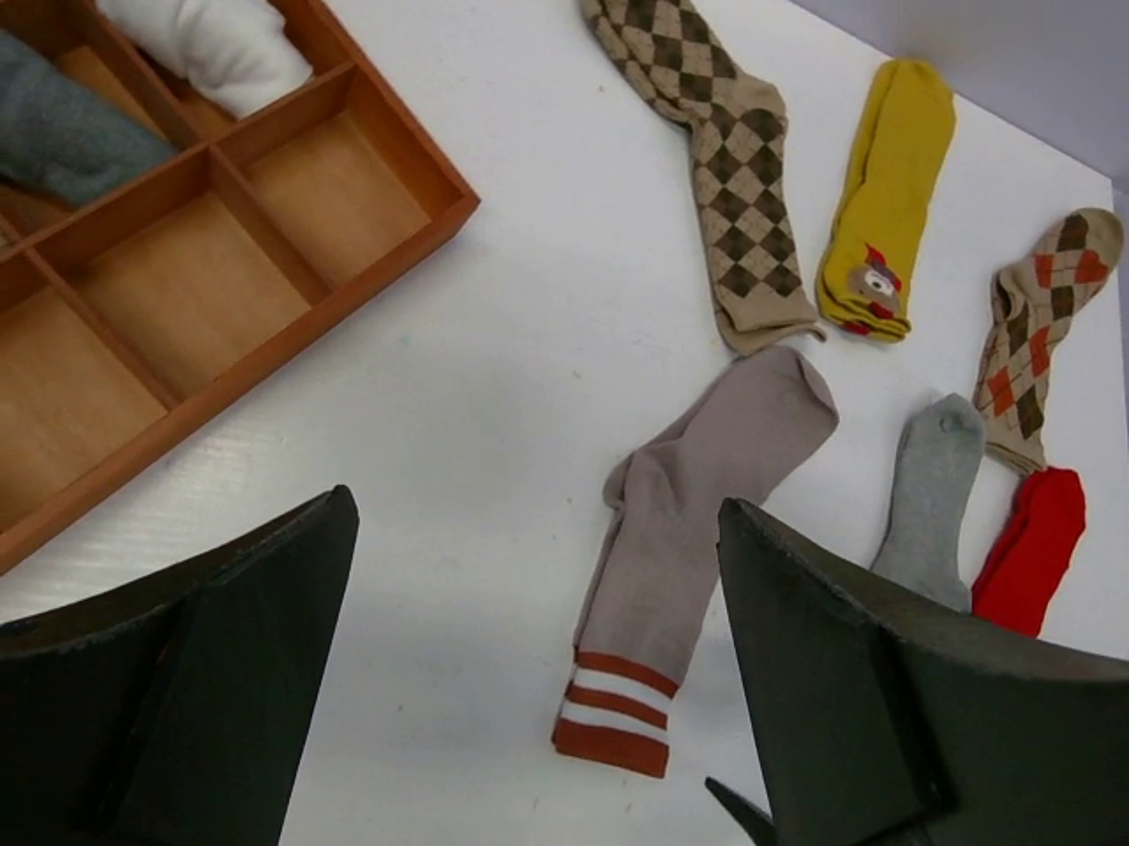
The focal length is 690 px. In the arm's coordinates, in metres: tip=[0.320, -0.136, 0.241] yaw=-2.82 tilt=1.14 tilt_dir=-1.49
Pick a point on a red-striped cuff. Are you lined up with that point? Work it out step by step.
Red-striped cuff: pixel (618, 700)
Where the gripper would land, going straight down: (347, 538)
Offset right in the picture ≈ 0.156 m
Offset up in the picture ≈ -0.088 m
Picture right, in the arm's axes = (cos(yaw), sin(yaw)) = (cos(-2.82), sin(-2.82)) = (-0.949, -0.316)
Picture up, in the arm's axes = (-sin(yaw), cos(yaw)) = (0.316, -0.949)
Move = offset right × picture right + offset up × picture up = 0.156 × (-0.949, -0.316) + (-0.088) × (0.316, -0.949) = (-0.176, 0.034) m
Goal = tip + move = (0.320, -0.136) + (-0.176, 0.034) = (0.144, -0.102) m
Distance to move = √((-0.176)² + 0.034²) = 0.179 m
Lined up (within 0.02 m)? 0.179 ≥ 0.02, so no
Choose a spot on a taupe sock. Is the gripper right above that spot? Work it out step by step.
Taupe sock: pixel (766, 415)
Where the gripper would land, going straight down: (347, 538)
Offset right in the picture ≈ 0.260 m
Offset up in the picture ≈ 0.088 m
Picture right, in the arm's axes = (cos(yaw), sin(yaw)) = (cos(-2.82), sin(-2.82)) = (-0.949, -0.316)
Picture up, in the arm's axes = (-sin(yaw), cos(yaw)) = (0.316, -0.949)
Move = offset right × picture right + offset up × picture up = 0.260 × (-0.949, -0.316) + 0.088 × (0.316, -0.949) = (-0.219, -0.166) m
Goal = tip + move = (0.320, -0.136) + (-0.219, -0.166) = (0.101, -0.302) m
Distance to move = √((-0.219)² + (-0.166)²) = 0.275 m
Lined up (within 0.02 m)? 0.275 ≥ 0.02, so no
